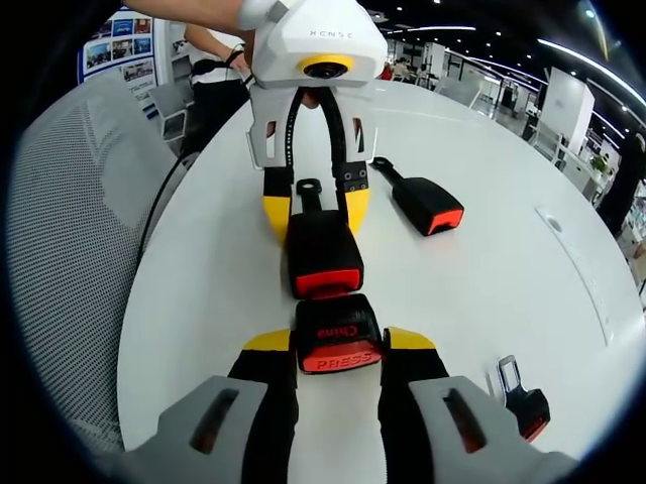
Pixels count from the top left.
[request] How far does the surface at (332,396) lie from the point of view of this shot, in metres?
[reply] About 0.105 metres.
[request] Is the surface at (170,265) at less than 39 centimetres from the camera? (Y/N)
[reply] Y.
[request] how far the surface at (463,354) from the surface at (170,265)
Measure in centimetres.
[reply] About 26.5 centimetres.
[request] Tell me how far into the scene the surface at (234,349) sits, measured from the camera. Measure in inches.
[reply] About 4.8 inches.
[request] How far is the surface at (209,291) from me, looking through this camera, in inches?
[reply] About 6.0 inches.
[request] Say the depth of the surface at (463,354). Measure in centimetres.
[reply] About 11.8 centimetres.
